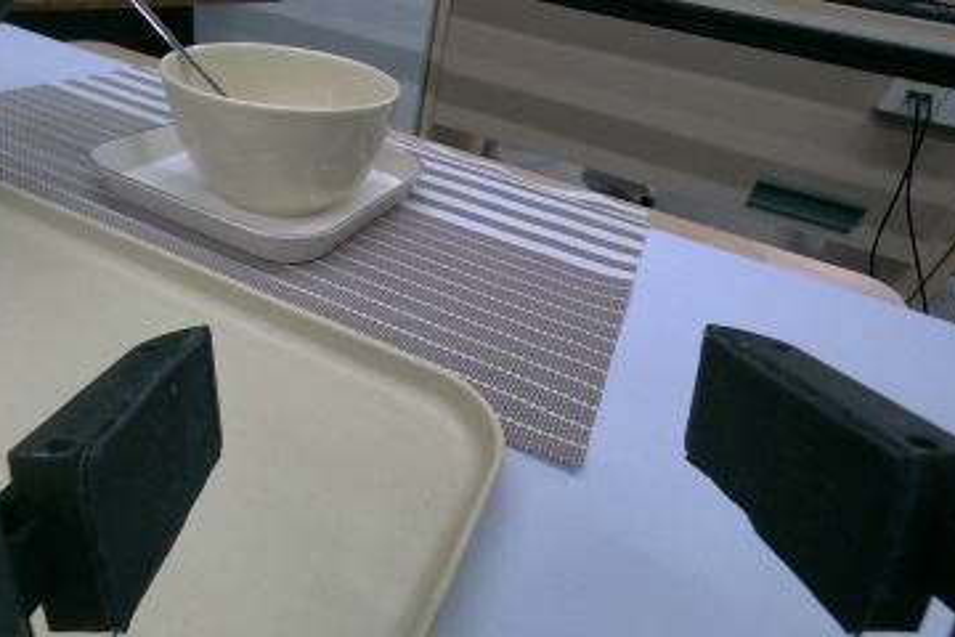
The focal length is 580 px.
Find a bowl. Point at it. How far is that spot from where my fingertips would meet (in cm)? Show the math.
Where the fingertips would meet: pixel (450, 351), depth ≈ 11.2 cm
Bowl: pixel (282, 139), depth ≈ 26.1 cm
Ahead = object depth - fingertip depth = 26.1 - 11.2 = 14.9 cm
Right of the fingertips ≈ -6.4 cm
Down from the fingertips ≈ -8.7 cm
Total distance = sqrt(ahead^2 + right^2 + down^2) = sqrt(14.9^2 + (-6.4)^2 + (-8.7)^2) = 18.4 cm
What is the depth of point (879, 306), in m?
0.333
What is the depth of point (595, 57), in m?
1.250
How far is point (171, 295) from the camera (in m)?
0.237
